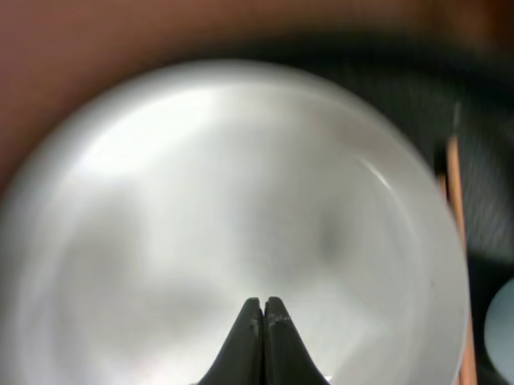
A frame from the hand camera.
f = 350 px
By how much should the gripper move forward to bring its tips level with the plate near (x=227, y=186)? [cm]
7.1 cm
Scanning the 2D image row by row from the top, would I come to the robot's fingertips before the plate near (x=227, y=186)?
No
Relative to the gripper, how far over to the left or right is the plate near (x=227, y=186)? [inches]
Left 0.7 in
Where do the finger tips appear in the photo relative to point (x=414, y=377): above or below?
Above
